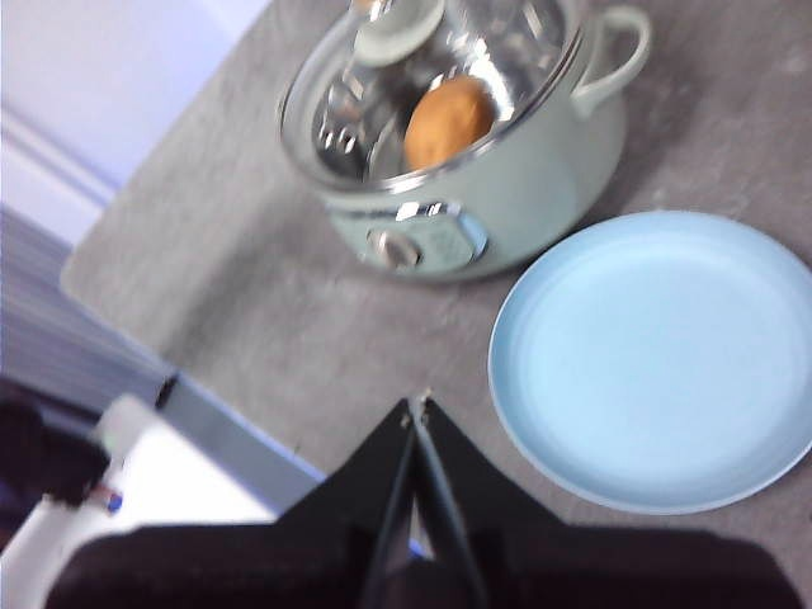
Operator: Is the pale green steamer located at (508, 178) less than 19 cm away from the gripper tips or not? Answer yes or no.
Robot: No.
